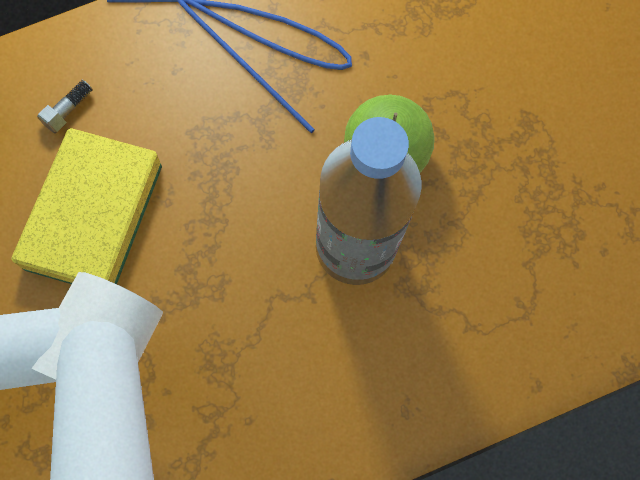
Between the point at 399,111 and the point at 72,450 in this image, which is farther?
the point at 399,111

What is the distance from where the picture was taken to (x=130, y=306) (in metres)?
0.41

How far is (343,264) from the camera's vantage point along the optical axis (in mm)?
505

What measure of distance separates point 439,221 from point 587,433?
18.2 centimetres

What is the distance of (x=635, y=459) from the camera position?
19.73 inches

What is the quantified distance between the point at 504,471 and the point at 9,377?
0.32 meters

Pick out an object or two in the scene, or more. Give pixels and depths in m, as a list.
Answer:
- sponge (88, 209): 0.533 m
- bolt (64, 107): 0.571 m

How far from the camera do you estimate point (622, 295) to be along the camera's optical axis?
0.55 meters

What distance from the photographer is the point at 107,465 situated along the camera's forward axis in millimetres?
294

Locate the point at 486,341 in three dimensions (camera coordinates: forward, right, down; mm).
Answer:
(536, 121, 74)

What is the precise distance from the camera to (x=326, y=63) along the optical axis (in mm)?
601

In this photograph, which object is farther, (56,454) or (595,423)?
(595,423)

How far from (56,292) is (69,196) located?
7.1 cm

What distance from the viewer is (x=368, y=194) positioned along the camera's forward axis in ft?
1.35

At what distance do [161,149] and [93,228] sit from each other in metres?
0.09

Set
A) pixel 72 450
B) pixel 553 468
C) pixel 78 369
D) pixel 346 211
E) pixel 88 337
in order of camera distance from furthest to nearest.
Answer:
pixel 553 468 > pixel 346 211 > pixel 88 337 > pixel 78 369 > pixel 72 450

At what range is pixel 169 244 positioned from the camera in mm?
553

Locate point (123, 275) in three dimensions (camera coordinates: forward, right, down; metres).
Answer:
(0.544, -0.145, 0.026)
